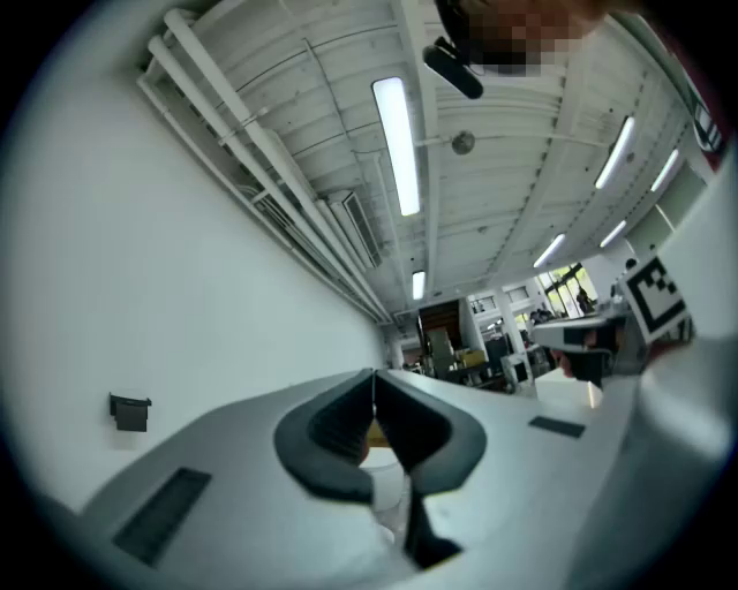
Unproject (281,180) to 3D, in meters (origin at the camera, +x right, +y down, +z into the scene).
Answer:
(-0.662, -0.824, 1.082)

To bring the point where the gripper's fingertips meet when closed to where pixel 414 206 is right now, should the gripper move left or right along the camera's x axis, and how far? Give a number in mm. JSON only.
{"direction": "right", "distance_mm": 403}

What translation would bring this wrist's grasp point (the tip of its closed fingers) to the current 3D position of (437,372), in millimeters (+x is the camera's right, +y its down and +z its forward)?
(1680, 2031, 3898)

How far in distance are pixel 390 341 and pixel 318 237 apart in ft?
13.882

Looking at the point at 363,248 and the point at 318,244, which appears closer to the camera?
the point at 318,244

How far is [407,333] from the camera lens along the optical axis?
513.1cm

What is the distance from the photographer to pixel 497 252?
303.6 cm

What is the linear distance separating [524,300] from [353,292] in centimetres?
460.9

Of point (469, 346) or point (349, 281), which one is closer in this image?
point (349, 281)

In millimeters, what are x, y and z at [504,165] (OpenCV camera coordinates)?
(1500, -1415, 1407)

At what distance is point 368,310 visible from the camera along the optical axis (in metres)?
3.935

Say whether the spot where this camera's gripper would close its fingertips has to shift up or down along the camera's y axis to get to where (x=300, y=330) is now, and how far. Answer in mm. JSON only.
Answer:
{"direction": "down", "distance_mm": 338}

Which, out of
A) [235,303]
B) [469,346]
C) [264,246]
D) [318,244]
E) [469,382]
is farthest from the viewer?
[469,346]

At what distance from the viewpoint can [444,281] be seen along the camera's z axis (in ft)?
12.457

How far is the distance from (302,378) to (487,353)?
4.312m

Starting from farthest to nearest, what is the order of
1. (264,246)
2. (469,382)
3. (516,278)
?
(516,278), (469,382), (264,246)

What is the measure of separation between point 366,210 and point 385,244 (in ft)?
2.287

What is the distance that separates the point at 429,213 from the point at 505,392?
164.01 inches

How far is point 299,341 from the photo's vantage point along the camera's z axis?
5.108 ft

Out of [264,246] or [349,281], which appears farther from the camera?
[349,281]

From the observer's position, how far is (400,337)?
17.020 ft

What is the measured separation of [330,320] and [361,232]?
1245 mm

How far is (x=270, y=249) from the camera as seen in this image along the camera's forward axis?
4.765 ft

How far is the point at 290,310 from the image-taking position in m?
1.546

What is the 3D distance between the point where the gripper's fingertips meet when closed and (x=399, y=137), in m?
1.409

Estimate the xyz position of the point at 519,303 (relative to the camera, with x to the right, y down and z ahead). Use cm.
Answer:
(405.9, 35.3, 390.2)

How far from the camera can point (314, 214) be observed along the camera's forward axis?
1406 mm
